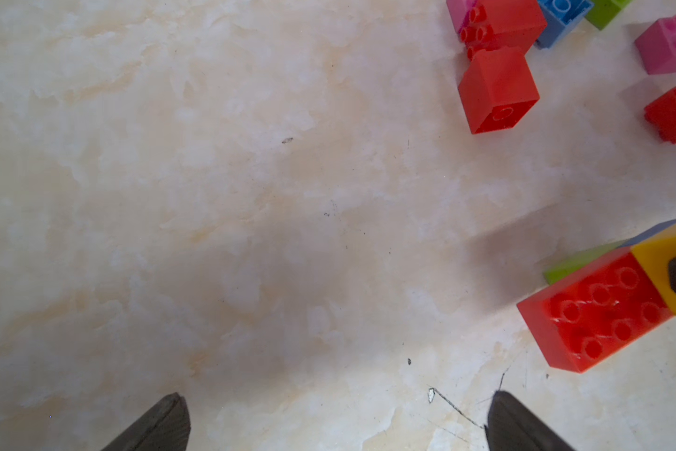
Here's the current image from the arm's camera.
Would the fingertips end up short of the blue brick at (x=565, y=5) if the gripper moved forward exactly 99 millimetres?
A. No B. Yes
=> B
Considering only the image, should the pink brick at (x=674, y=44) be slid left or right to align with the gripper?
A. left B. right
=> A
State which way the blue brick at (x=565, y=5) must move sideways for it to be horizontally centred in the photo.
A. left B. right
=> A
